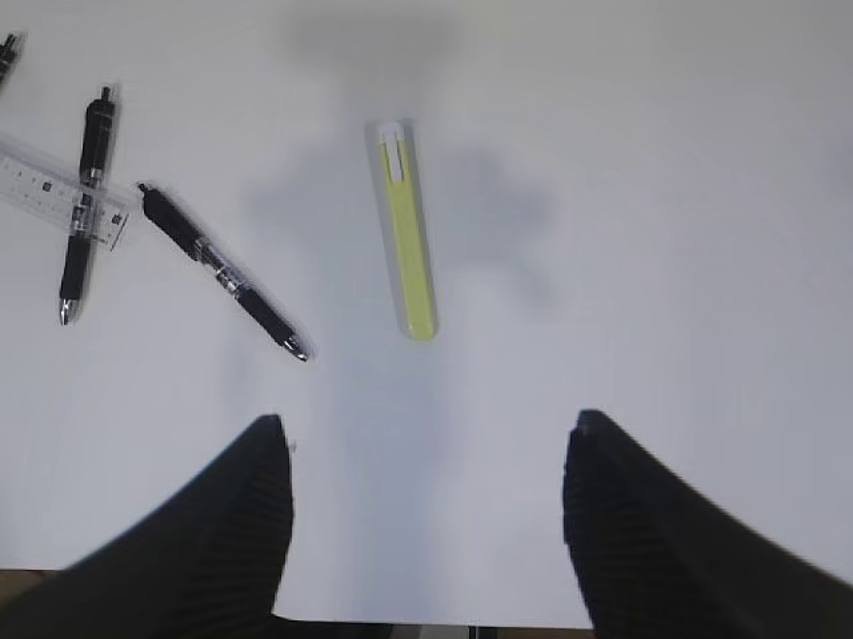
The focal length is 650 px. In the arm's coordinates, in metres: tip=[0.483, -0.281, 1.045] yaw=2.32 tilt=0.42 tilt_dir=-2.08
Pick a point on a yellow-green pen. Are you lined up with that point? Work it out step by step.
Yellow-green pen: pixel (397, 165)
Spot straight below the gripper: (475, 325)
Error right in the image ≈ -0.044 m
Error up in the image ≈ 0.092 m
Image right, in the arm's axes = (cos(yaw), sin(yaw)) = (cos(2.32), sin(2.32)) = (-0.681, 0.732)
Image up, in the arm's axes = (-sin(yaw), cos(yaw)) = (-0.732, -0.681)
Move = error right * image right + error up * image up = -0.044 * (-0.681, 0.732) + 0.092 * (-0.732, -0.681) = (-0.037, -0.095) m
Goal = tip + move = (0.483, -0.281) + (-0.037, -0.095) = (0.446, -0.376) m
Length of the move = sqrt((-0.037)^2 + (-0.095)^2) = 0.102 m
Lined up (within 0.02 m)? 0.102 >= 0.02, so no
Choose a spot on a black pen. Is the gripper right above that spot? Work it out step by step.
Black pen: pixel (157, 207)
Spot straight below the gripper: (475, 325)
Error right in the image ≈ -0.189 m
Error up in the image ≈ 0.070 m
Image right, in the arm's axes = (cos(yaw), sin(yaw)) = (cos(2.32), sin(2.32)) = (-0.681, 0.732)
Image up, in the arm's axes = (-sin(yaw), cos(yaw)) = (-0.732, -0.681)
Move = error right * image right + error up * image up = -0.189 * (-0.681, 0.732) + 0.070 * (-0.732, -0.681) = (0.077, -0.186) m
Goal = tip + move = (0.483, -0.281) + (0.077, -0.186) = (0.560, -0.467) m
Length of the move = sqrt(0.077^2 + (-0.186)^2) = 0.201 m
Lined up (within 0.02 m)? 0.201 >= 0.02, so no
